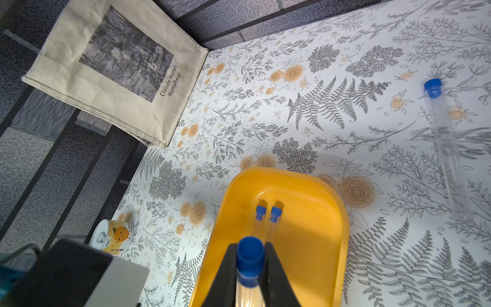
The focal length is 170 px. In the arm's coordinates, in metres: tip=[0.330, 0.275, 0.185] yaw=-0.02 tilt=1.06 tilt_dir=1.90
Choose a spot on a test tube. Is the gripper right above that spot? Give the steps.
Test tube: at (275, 215)
Where the gripper would land: (248, 252)
Error right in the picture ≈ -0.048 m, ignoring height (the point only appears right of the landing spot because of the viewpoint)
Error up in the picture ≈ 0.047 m
Picture right, in the arm's axes = (cos(yaw), sin(yaw)) = (cos(-0.02), sin(-0.02)) = (1.000, -0.020)
Picture up, in the arm's axes = (-sin(yaw), cos(yaw)) = (0.020, 1.000)
Move = error right × picture right + error up × picture up = -0.048 × (1.000, -0.020) + 0.047 × (0.020, 1.000) = (-0.047, 0.048) m
New position = tip + move = (0.330, 0.275) + (-0.047, 0.048) = (0.283, 0.323) m
Distance to move = √((-0.047)² + 0.048²) = 0.067 m
Lined up (within 0.02 m)? 0.067 ≥ 0.02, so no
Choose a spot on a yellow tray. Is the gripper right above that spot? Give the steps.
Yellow tray: at (312, 232)
Where the gripper would land: (248, 252)
Error right in the picture ≈ 0.000 m
Error up in the picture ≈ 0.025 m
Picture right, in the arm's axes = (cos(yaw), sin(yaw)) = (cos(-0.02), sin(-0.02)) = (1.000, -0.020)
Picture up, in the arm's axes = (-sin(yaw), cos(yaw)) = (0.020, 1.000)
Move = error right × picture right + error up × picture up = 0.000 × (1.000, -0.020) + 0.025 × (0.020, 1.000) = (0.001, 0.025) m
New position = tip + move = (0.330, 0.275) + (0.001, 0.025) = (0.331, 0.300) m
Distance to move = √(0.001² + 0.025²) = 0.025 m
Lined up (within 0.02 m)? 0.025 ≥ 0.02, so no
